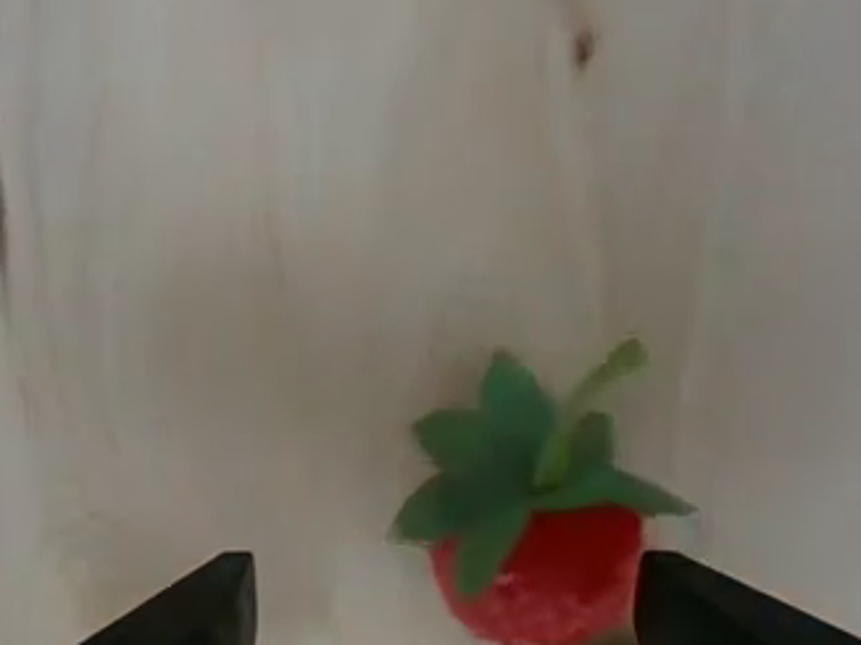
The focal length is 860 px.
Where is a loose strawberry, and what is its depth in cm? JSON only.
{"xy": [543, 548], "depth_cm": 12.3}
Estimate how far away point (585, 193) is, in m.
0.121
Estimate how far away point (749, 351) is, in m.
0.126
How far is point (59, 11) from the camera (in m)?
0.118
